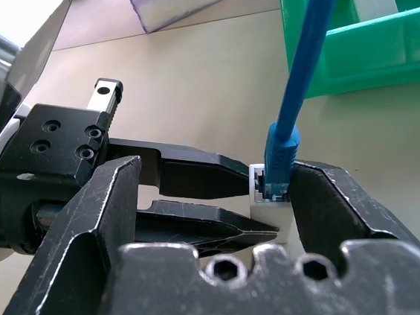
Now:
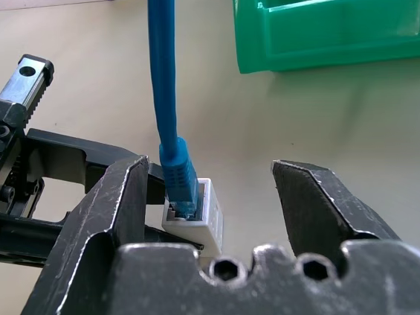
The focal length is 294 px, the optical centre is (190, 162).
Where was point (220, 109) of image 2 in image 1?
[264, 118]
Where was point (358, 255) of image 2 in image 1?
on the gripper
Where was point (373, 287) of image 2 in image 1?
on the gripper
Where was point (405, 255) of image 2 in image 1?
on the gripper
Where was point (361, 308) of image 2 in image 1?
on the gripper
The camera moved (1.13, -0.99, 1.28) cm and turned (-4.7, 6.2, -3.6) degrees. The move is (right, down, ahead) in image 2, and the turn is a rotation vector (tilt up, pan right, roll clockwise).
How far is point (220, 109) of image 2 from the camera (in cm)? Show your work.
Match in image 1: (264, 118)
Lens distortion: small
With the camera's turn undone = (264, 118) rotated by (4.7, -6.2, 3.6) degrees = (235, 98)
Disparity in x = 235 - 220 = 15 px
Pixels from centre = 235 - 190 = 45 px
Depth = (focal length * move right - pixels from centre * move ahead) / disparity = (294 * 1.13 - 45 * 1.28) / 15 = (332.22 - 57.6) / 15 = 274.62 / 15 = 18.3 cm
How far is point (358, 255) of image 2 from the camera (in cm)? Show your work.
Match in image 1: it moves with the camera, so can't triangulate
Depth: about 5.9 cm
